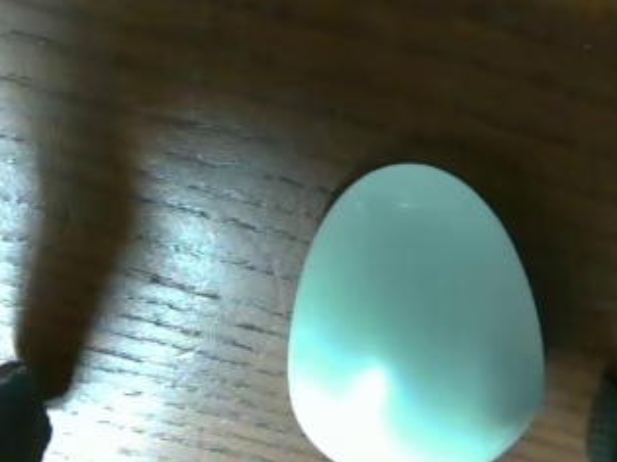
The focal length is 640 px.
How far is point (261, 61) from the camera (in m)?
0.07
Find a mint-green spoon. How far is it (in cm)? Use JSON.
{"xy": [416, 353], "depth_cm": 8.0}
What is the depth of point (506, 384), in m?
0.08
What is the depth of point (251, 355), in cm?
9.3
